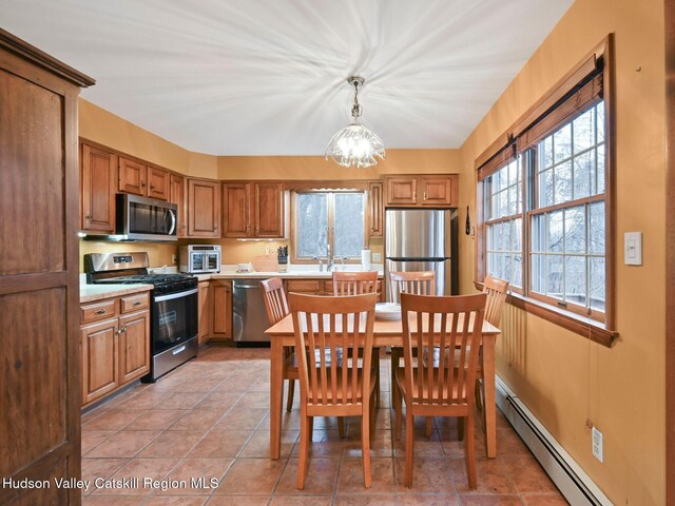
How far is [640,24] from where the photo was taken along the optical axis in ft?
4.12

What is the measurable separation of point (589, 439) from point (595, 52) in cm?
175

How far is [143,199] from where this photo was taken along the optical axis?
346 centimetres

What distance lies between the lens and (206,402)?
2793 mm

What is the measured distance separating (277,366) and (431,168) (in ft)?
10.7

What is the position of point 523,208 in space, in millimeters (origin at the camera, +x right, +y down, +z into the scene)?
(1296, -312, 2381)

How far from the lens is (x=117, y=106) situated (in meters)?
3.04

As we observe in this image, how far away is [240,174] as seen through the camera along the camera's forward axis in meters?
4.59

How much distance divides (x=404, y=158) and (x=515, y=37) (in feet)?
7.61

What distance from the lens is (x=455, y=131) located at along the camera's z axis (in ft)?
11.9

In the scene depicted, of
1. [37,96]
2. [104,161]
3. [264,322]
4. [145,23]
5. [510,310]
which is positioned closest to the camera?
[37,96]

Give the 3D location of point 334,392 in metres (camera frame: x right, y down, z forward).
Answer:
(-0.01, 0.73, 1.78)

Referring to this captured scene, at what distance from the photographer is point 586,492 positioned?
151 cm

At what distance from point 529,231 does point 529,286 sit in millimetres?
373

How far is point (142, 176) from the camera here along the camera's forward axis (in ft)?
11.7

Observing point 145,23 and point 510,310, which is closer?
point 145,23

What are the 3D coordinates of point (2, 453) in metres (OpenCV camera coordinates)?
(-1.11, 0.67, 1.13)

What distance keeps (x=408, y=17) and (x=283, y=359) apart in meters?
2.05

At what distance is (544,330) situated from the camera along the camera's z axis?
2020 millimetres

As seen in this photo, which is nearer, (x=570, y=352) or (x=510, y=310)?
(x=570, y=352)

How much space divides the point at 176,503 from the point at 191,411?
3.30 feet

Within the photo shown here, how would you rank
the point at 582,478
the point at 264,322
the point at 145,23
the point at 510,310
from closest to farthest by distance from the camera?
1. the point at 582,478
2. the point at 145,23
3. the point at 510,310
4. the point at 264,322

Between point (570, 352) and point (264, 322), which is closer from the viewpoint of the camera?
point (570, 352)
